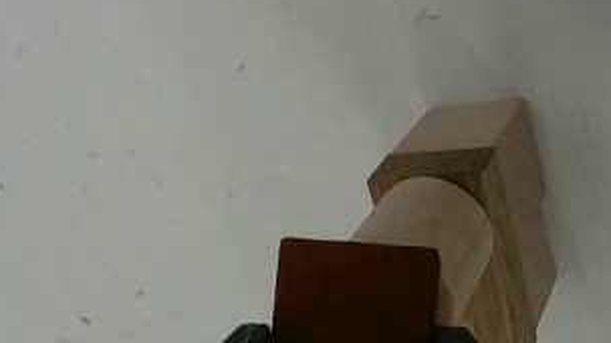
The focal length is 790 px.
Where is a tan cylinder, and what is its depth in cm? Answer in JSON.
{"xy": [432, 214], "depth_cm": 16.9}
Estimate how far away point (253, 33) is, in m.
0.234
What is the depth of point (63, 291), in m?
0.344
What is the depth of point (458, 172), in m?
0.182
